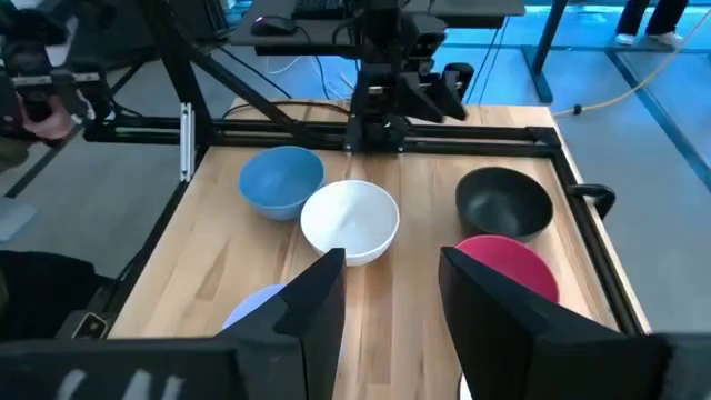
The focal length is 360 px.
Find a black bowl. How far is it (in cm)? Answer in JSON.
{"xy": [504, 205], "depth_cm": 62.4}
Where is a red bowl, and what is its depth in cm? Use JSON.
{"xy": [494, 250], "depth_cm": 53.6}
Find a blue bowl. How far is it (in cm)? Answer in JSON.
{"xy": [282, 176], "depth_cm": 67.3}
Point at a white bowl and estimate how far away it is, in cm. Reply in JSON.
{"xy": [349, 215], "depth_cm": 61.2}
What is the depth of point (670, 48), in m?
2.959
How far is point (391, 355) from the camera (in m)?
0.485
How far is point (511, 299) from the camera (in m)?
0.071
